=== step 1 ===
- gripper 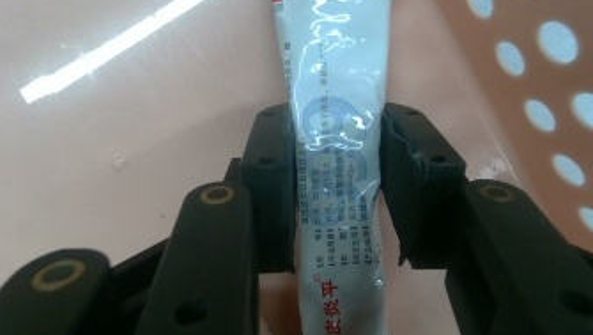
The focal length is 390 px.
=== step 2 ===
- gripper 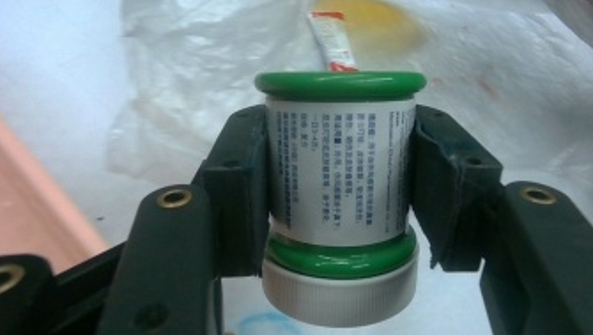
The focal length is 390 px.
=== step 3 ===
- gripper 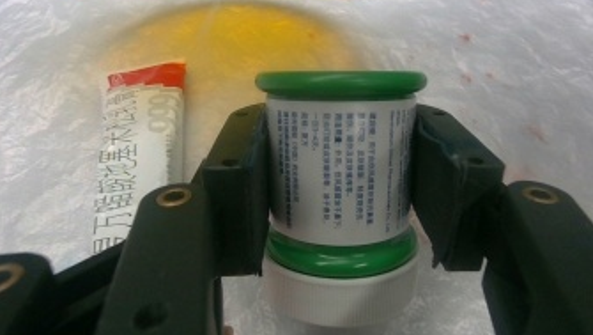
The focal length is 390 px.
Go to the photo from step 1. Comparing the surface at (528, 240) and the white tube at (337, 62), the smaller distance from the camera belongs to the surface at (528, 240).
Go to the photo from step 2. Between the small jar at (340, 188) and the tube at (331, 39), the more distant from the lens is the tube.
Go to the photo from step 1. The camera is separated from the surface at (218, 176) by 10.9 cm.
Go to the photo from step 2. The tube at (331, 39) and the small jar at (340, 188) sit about 24.8 cm from each other.
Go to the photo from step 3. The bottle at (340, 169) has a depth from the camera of 8.6 cm.
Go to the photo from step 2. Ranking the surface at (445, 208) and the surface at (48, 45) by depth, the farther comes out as the surface at (48, 45).
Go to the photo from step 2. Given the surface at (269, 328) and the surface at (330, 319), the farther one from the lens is the surface at (269, 328).
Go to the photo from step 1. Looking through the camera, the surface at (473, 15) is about 8.8 cm away.
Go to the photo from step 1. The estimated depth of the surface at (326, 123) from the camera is 8.9 cm.
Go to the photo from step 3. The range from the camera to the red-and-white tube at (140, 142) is 12.7 cm.
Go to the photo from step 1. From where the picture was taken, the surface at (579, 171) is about 8.4 cm away.
